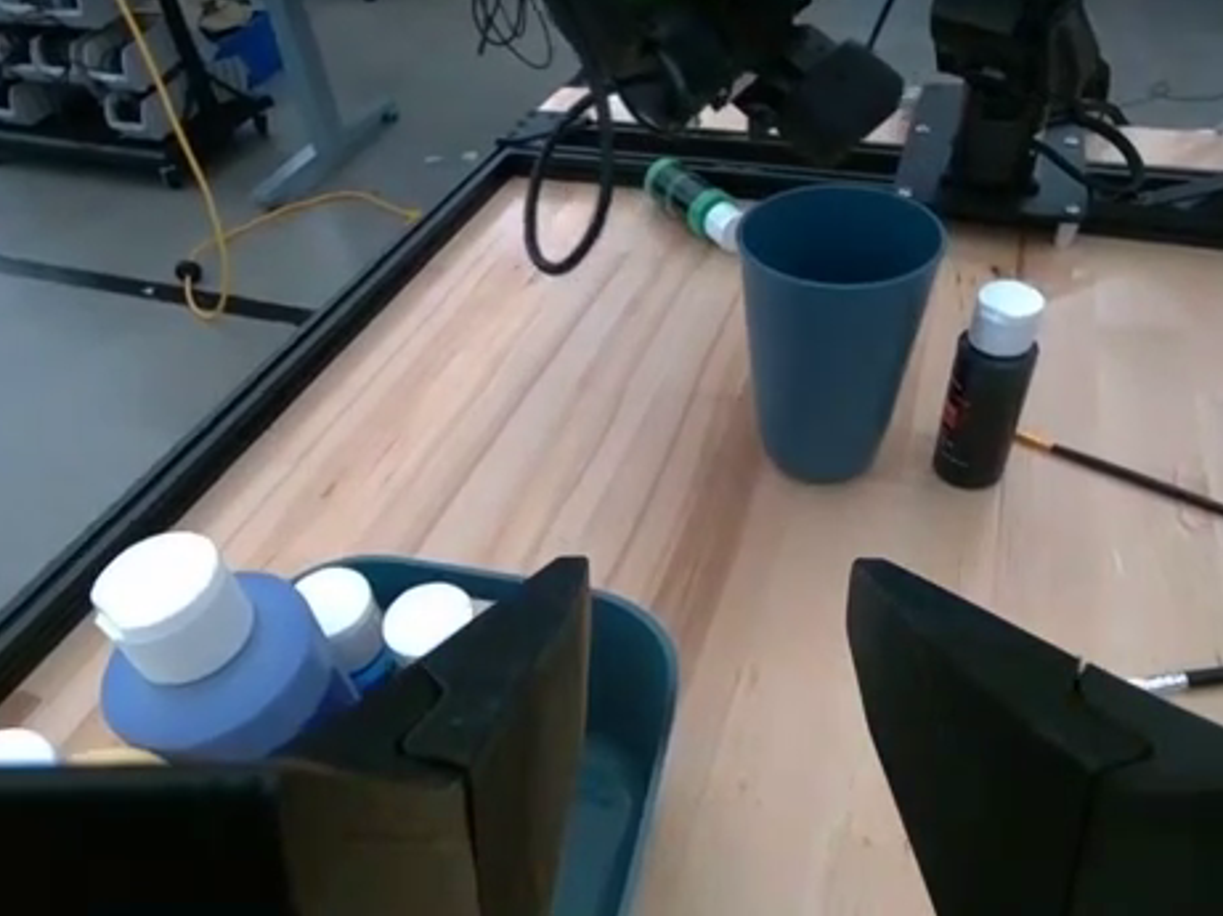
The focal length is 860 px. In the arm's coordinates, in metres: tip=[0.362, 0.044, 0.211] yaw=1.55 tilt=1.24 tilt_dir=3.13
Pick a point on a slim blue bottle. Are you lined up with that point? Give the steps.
Slim blue bottle: pixel (224, 681)
Where the gripper would land, going straight down: below the image
Error right in the image ≈ -0.109 m
Error up in the image ≈ 0.046 m
Image right, in the arm's axes = (cos(yaw), sin(yaw)) = (cos(1.55), sin(1.55)) = (0.021, 1.000)
Image up, in the arm's axes = (-sin(yaw), cos(yaw)) = (-1.000, 0.021)
Move = error right · image right + error up · image up = -0.109 · (0.021, 1.000) + 0.046 · (-1.000, 0.021) = (-0.048, -0.108) m
Target = tip + move = (0.362, 0.044) + (-0.048, -0.108) = (0.314, -0.064) m
Length of the move = √((-0.048)² + (-0.108)²) = 0.118 m
Lined up (within 0.02 m)? 0.118 ≥ 0.02, so no
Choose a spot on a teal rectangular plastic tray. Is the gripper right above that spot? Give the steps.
Teal rectangular plastic tray: pixel (630, 673)
Where the gripper would land, going straight down: below the image
Error right in the image ≈ -0.023 m
Error up in the image ≈ 0.105 m
Image right, in the arm's axes = (cos(yaw), sin(yaw)) = (cos(1.55), sin(1.55)) = (0.021, 1.000)
Image up, in the arm's axes = (-sin(yaw), cos(yaw)) = (-1.000, 0.021)
Move = error right · image right + error up · image up = -0.023 · (0.021, 1.000) + 0.105 · (-1.000, 0.021) = (-0.105, -0.021) m
Target = tip + move = (0.362, 0.044) + (-0.105, -0.021) = (0.257, 0.023) m
Length of the move = √((-0.105)² + (-0.021)²) = 0.107 m
Lined up (within 0.02 m)? 0.107 ≥ 0.02, so no
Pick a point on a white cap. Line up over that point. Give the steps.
White cap: pixel (176, 614)
Where the gripper would land, going straight down: below the image
Error right in the image ≈ -0.112 m
Error up in the image ≈ 0.046 m
Image right, in the arm's axes = (cos(yaw), sin(yaw)) = (cos(1.55), sin(1.55)) = (0.021, 1.000)
Image up, in the arm's axes = (-sin(yaw), cos(yaw)) = (-1.000, 0.021)
Move = error right · image right + error up · image up = -0.112 · (0.021, 1.000) + 0.046 · (-1.000, 0.021) = (-0.048, -0.111) m
Target = tip + move = (0.362, 0.044) + (-0.048, -0.111) = (0.314, -0.067) m
Length of the move = √((-0.048)² + (-0.111)²) = 0.121 m
Lined up before the move (within 0.02 m)? 0.121 ≥ 0.02, so no
